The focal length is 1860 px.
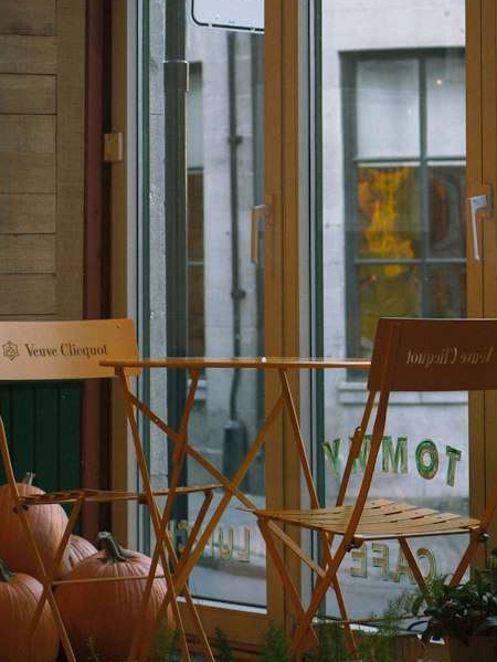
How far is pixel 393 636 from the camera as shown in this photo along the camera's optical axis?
3.15m

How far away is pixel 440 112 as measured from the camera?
15.1 ft

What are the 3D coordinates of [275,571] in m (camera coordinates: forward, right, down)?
(5.10, 0.07, 0.65)

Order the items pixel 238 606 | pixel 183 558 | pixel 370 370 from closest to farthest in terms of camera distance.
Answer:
pixel 370 370, pixel 183 558, pixel 238 606

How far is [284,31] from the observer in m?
4.98

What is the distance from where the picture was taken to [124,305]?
218 inches

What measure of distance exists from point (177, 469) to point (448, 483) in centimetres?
71

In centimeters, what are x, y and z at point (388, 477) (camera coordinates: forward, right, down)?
(471, 35, 37)

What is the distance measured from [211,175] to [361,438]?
1.73m

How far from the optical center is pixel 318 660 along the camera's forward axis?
3.01 meters

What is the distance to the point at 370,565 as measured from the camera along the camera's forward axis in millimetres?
4754

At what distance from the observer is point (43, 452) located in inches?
216

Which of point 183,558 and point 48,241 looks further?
point 48,241

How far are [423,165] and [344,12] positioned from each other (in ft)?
1.67

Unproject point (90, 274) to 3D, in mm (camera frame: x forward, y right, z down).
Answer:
(5575, -474, -168)

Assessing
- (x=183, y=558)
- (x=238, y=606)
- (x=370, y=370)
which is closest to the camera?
(x=370, y=370)

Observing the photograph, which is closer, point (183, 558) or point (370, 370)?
point (370, 370)

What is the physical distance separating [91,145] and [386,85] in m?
1.17

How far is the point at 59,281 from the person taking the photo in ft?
18.1

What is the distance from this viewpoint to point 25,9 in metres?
5.46

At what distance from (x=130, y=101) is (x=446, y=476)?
1.65 m

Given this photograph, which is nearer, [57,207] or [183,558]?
[183,558]

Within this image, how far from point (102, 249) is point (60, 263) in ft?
0.48
